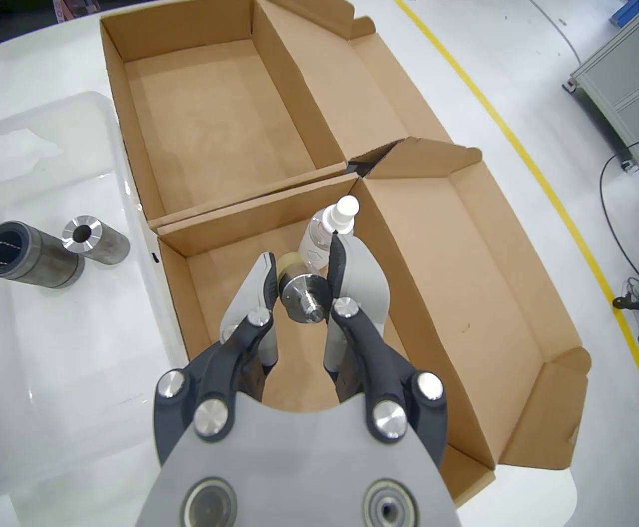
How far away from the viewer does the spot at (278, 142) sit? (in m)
The depth is 0.337 meters.
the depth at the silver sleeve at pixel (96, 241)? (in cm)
Maybe 22.0 centimeters.
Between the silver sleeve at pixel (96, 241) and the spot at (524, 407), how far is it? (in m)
It comes to 0.492 meters.
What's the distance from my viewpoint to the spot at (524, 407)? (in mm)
It's about 252 millimeters away.
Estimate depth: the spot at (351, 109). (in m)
It's roughly 0.316 meters from the lens.
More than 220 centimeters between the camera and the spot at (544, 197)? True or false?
False
